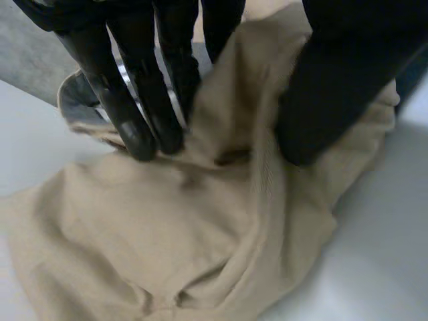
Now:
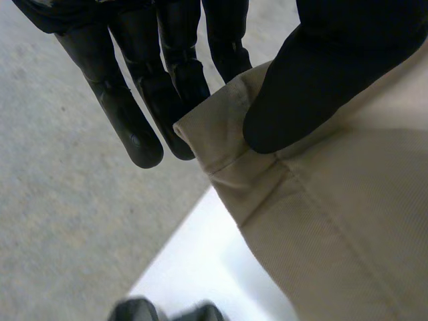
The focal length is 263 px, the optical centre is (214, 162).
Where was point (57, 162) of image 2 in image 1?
out of view
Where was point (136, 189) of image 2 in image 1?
out of view
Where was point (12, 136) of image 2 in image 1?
out of view
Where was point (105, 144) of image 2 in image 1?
out of view
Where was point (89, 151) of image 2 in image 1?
out of view
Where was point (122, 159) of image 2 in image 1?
out of view
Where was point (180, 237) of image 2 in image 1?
out of view
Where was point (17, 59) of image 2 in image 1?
out of view
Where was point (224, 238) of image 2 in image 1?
out of view
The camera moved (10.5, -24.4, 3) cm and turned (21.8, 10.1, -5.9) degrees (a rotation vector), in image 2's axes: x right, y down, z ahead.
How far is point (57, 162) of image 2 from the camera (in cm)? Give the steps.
In image 1: out of view, so can't triangulate
Depth by eye ~ 47.6 cm
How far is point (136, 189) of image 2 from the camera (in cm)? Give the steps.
In image 1: out of view, so can't triangulate
Depth by eye ~ 52.7 cm
